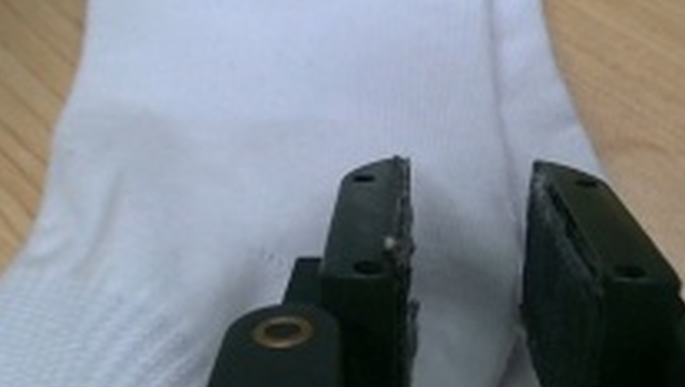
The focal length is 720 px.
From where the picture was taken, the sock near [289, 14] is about 149 mm away.
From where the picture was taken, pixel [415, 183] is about 105 mm away.
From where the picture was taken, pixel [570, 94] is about 135 mm away.
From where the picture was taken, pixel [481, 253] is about 99 mm away.
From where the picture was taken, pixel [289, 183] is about 112 mm away.
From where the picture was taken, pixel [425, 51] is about 127 mm away.
